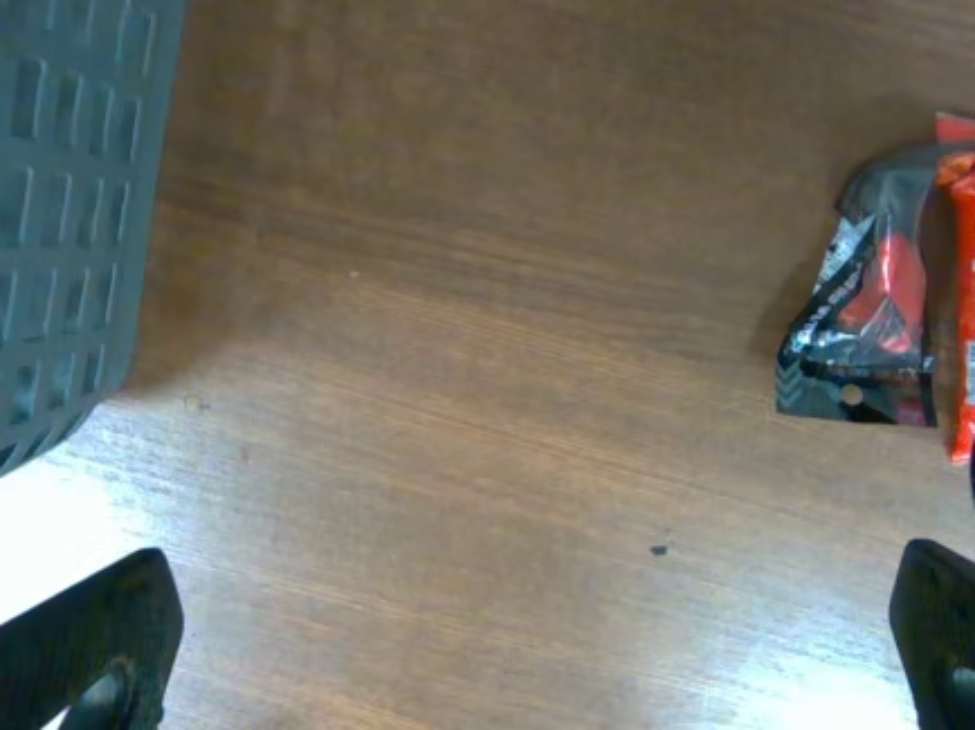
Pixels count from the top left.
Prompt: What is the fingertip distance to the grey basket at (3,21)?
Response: 9.7in

